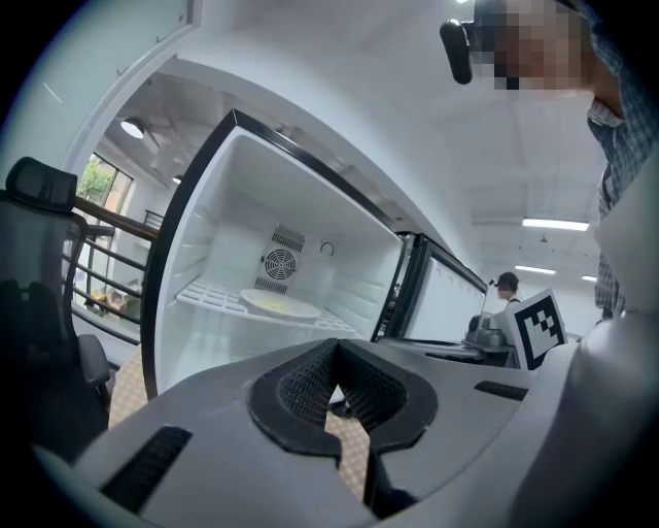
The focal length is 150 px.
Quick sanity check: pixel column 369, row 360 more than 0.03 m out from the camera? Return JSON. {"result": true}
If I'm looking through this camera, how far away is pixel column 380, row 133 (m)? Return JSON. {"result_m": 1.230}
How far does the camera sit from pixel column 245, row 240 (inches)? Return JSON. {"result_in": 13.7}
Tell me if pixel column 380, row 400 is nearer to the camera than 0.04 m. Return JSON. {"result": false}
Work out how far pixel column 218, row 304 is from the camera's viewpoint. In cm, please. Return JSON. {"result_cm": 20.4}
